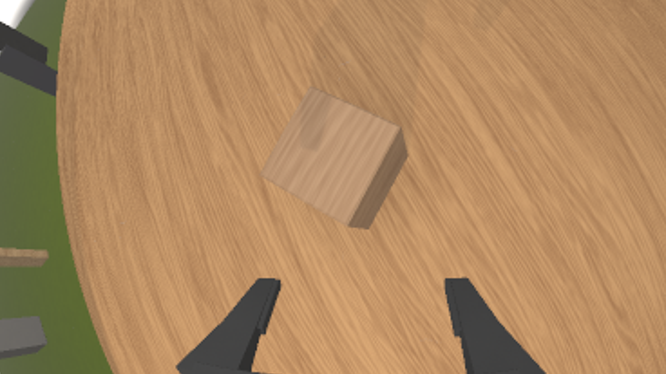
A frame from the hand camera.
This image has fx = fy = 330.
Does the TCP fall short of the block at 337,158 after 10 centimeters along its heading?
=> No
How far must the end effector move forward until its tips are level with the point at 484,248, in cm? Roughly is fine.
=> Projected onto the approach axis, the distance from the fingertips to the point at 484,248 comes to 7 centimeters.
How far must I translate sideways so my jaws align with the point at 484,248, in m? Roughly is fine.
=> The lateral move that lines the hand up with the point at 484,248 is 0.07 meters right.
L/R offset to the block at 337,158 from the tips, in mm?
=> Laterally, the block at 337,158 lies away from the gripper tips by 14 millimeters left.
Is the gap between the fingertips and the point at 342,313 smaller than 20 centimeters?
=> Yes
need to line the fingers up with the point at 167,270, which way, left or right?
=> With respect to the fingers, the point at 167,270 is located on the left.
